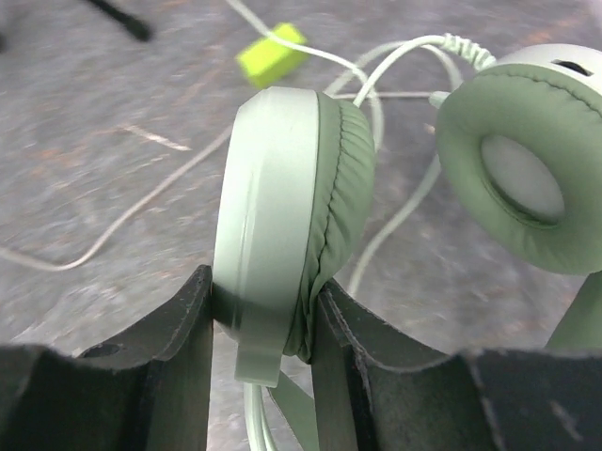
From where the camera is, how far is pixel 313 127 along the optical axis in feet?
0.40

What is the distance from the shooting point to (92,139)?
0.35 m

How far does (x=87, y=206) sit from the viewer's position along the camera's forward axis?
0.34 metres

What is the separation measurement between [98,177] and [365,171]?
29.5cm

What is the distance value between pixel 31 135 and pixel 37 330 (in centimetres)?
17.8

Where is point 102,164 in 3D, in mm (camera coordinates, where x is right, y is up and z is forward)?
(-175, 54, 344)

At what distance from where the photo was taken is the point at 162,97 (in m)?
0.35

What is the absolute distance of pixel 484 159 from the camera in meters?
0.19

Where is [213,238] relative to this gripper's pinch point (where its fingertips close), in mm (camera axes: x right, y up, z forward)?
(-57, 7, 174)

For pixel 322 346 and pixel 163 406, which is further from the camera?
pixel 322 346

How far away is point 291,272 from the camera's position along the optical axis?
114 millimetres

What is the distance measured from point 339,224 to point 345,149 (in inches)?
0.89

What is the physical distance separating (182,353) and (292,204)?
0.168ft

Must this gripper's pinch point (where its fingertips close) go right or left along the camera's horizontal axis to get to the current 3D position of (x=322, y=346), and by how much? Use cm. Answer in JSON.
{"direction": "right", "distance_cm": 1.9}

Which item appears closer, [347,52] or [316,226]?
[316,226]

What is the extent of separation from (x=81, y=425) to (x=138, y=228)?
1.005ft

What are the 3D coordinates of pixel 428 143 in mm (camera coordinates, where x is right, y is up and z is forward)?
(99, 65, 327)

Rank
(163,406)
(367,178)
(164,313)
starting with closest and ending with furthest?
(163,406), (164,313), (367,178)

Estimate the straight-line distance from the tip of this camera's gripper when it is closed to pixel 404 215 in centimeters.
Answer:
19.3

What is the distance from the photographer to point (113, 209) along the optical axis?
13.15 inches

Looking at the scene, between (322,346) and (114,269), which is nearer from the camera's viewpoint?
(322,346)

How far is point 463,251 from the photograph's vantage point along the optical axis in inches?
12.10

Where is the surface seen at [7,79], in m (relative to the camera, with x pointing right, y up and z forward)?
(-0.286, 0.143, 0.372)

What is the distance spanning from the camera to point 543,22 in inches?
13.58

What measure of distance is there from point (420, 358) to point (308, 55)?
12.93 inches

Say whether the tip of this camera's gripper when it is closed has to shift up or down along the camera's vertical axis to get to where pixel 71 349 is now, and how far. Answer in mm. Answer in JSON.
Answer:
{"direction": "down", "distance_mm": 82}

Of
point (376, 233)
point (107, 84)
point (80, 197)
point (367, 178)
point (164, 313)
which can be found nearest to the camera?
point (164, 313)
